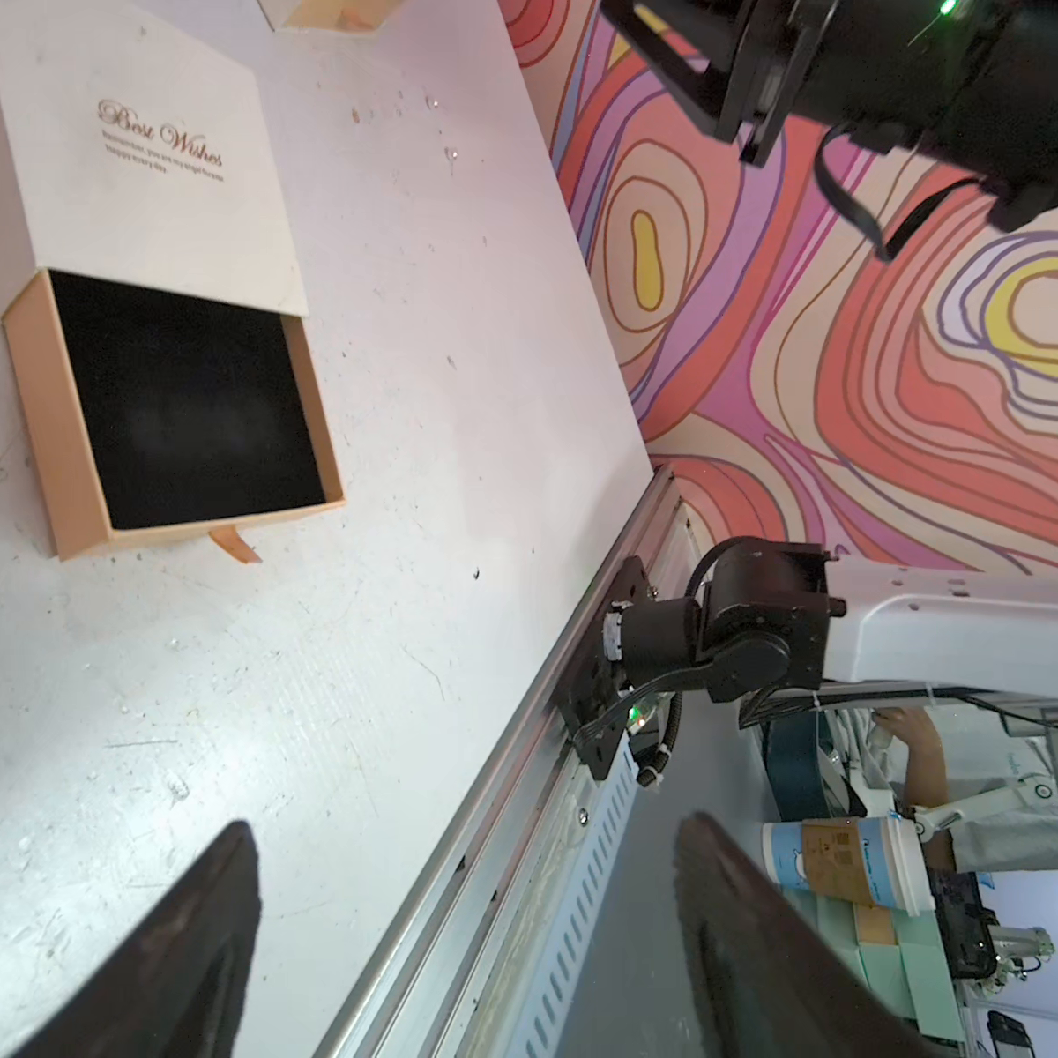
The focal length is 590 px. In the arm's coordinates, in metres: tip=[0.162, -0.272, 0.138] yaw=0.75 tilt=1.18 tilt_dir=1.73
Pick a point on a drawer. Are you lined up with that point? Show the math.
Drawer: pixel (182, 404)
Spot straight below the gripper: (96, 829)
Offset right in the image ≈ -0.013 m (measured in the arm's xy plane; from this camera angle, the point appears right of the landing spot)
Offset up in the image ≈ 0.112 m
Image right, in the arm's axes = (cos(yaw), sin(yaw)) = (cos(0.75), sin(0.75)) = (0.732, 0.682)
Image up, in the arm's axes = (-sin(yaw), cos(yaw)) = (-0.682, 0.732)
Move = offset right * image right + offset up * image up = -0.013 * (0.732, 0.682) + 0.112 * (-0.682, 0.732) = (-0.086, 0.073) m
Target = tip + move = (0.162, -0.272) + (-0.086, 0.073) = (0.076, -0.199) m
Distance to move = sqrt((-0.086)^2 + 0.073^2) = 0.113 m
Lined up (within 0.02 m)? 0.113 >= 0.02, so no
